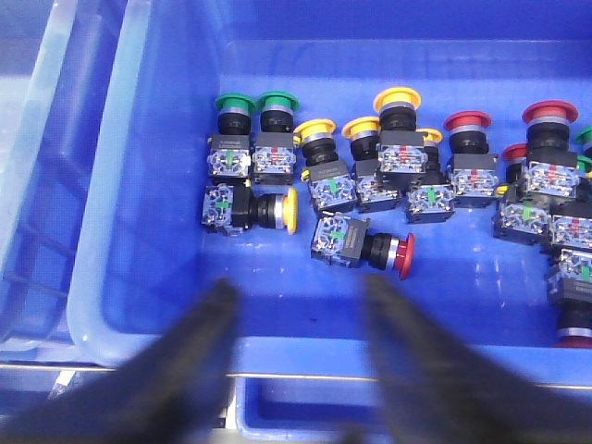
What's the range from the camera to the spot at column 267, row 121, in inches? Maybe 15.4 in.
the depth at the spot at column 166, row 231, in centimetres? Depth: 29.7 cm.
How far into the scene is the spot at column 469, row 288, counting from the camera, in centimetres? The camera is 36.3 cm from the spot at column 469, row 288.
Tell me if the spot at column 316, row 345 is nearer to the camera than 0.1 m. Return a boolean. false
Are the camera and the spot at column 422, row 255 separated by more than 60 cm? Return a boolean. false
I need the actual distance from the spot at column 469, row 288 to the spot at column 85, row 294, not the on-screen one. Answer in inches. It comes to 11.1 in.
